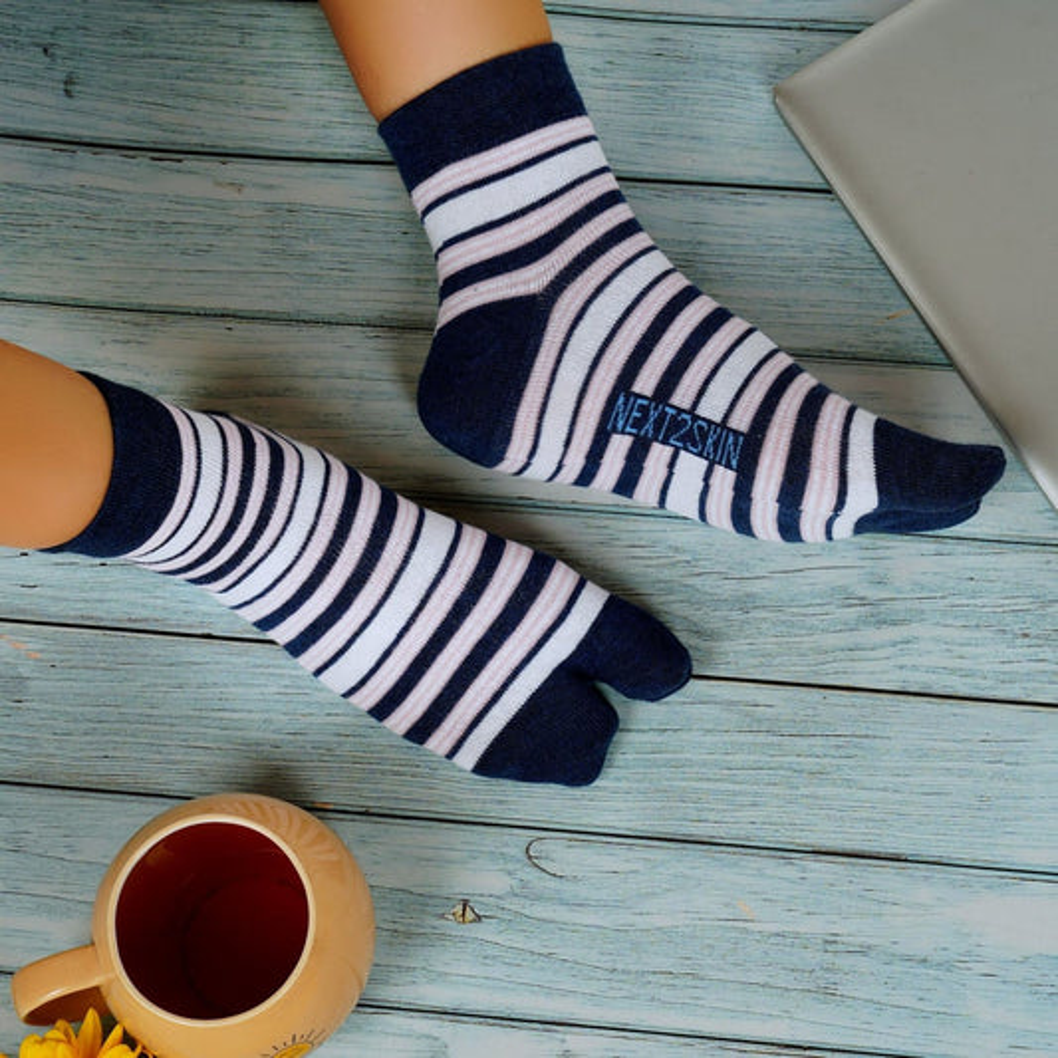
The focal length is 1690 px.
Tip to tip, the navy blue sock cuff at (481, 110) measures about seven centimetres.
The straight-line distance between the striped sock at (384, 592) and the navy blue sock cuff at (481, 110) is nineteen centimetres.
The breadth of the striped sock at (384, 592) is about eight centimetres.
